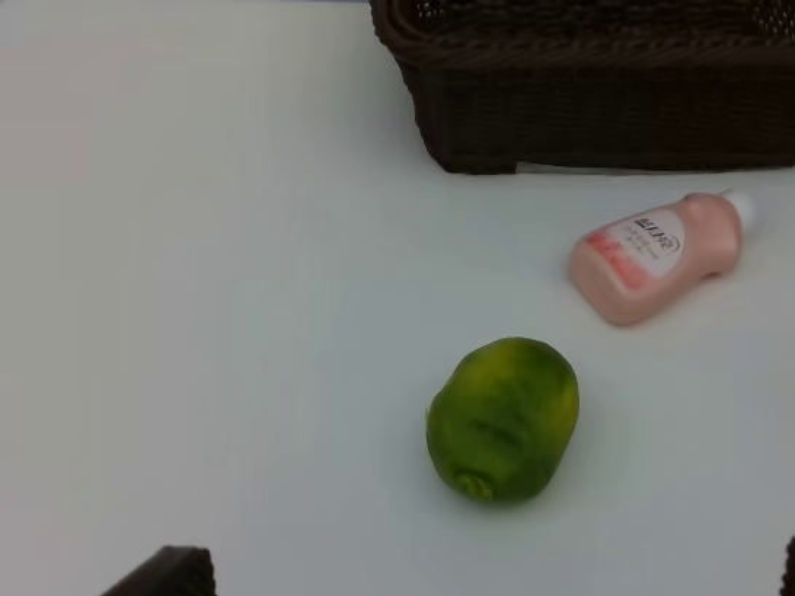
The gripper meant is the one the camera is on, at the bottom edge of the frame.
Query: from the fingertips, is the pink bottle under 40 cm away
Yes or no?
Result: Yes
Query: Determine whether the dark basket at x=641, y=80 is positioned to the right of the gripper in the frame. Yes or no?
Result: Yes
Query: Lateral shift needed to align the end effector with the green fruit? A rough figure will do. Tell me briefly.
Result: From here, 1 cm right.
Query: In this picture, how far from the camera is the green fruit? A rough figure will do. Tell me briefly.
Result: Around 36 cm.
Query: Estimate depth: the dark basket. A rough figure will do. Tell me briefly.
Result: Approximately 44 cm.
